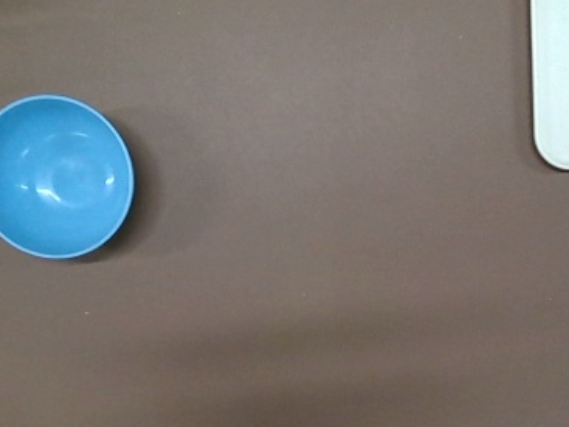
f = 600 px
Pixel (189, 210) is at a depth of 22.0in.
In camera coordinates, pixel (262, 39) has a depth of 21.8in.
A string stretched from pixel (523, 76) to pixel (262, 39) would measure 9.3in.
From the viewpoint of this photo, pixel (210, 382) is 22.0in away.
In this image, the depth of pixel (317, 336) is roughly 21.9in.
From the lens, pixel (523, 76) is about 21.5in away.
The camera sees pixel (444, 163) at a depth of 21.7in.
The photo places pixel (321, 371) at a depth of 21.9in.
